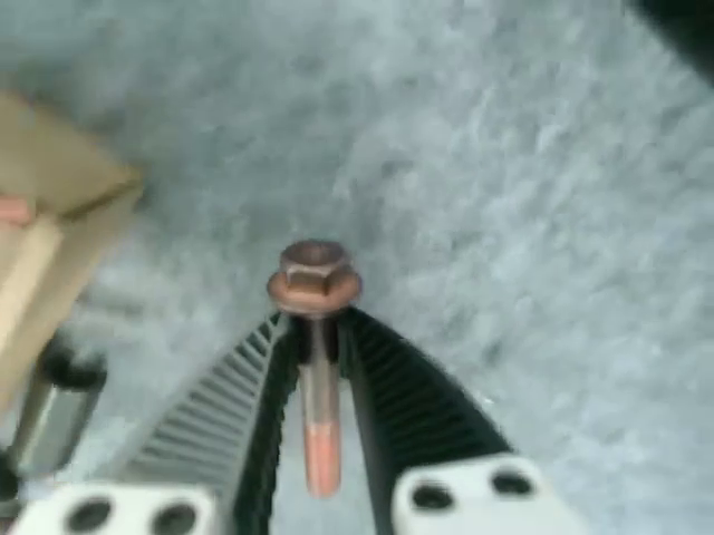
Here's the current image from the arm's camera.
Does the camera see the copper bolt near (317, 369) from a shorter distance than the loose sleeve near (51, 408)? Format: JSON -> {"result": true}
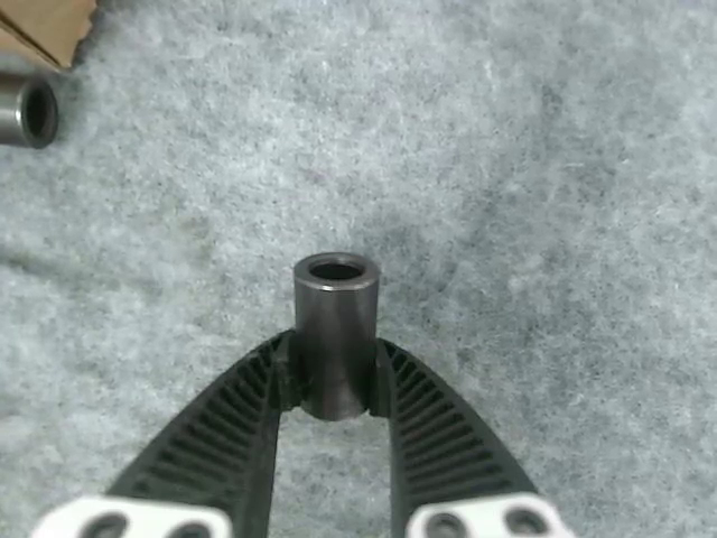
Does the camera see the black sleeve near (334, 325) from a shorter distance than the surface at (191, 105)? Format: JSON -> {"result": true}
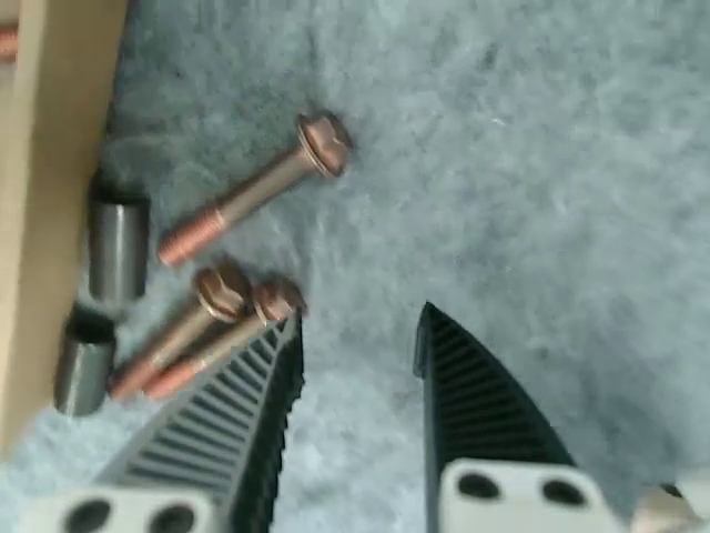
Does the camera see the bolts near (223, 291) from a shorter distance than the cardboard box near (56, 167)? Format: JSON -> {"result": false}
